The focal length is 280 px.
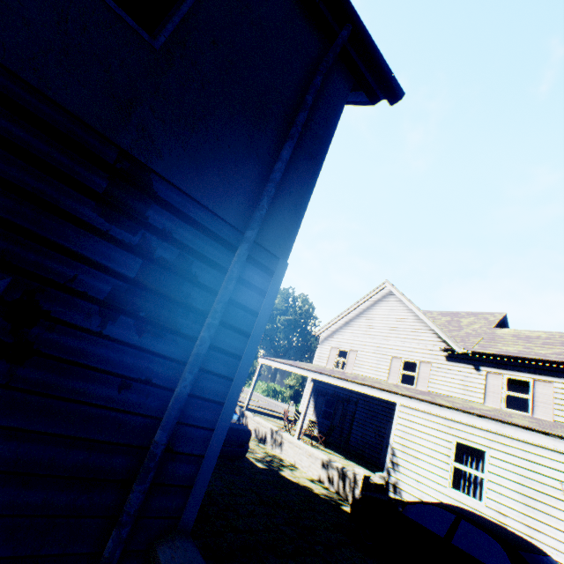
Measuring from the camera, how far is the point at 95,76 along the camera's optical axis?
2.19 metres

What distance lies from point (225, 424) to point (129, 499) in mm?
870

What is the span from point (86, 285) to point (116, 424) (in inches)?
42.2

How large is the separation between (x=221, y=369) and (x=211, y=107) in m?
2.57

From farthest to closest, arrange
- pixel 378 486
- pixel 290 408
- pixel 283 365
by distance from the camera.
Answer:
pixel 290 408 → pixel 283 365 → pixel 378 486

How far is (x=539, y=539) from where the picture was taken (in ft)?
23.6

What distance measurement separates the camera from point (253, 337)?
2.93m

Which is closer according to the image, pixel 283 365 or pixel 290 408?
pixel 283 365

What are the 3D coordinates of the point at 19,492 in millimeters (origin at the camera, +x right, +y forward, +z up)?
(-1672, 1799, -1341)

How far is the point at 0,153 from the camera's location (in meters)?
1.83

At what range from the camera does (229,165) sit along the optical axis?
2.89m

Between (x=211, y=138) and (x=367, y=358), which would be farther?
(x=367, y=358)

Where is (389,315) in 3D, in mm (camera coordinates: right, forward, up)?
(7351, 19203, -2250)

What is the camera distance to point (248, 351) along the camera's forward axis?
288 cm

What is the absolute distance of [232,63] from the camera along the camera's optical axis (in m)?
2.98

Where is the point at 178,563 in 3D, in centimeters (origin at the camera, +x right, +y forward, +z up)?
(-76, 206, -206)

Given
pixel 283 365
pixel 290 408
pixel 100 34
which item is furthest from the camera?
pixel 290 408

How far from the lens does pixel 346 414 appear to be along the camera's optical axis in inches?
713

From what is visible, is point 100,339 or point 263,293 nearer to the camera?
point 100,339

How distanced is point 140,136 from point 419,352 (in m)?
17.8

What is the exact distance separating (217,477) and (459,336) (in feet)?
50.2

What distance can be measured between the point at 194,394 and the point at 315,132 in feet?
11.2

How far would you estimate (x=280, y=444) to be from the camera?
12539 millimetres
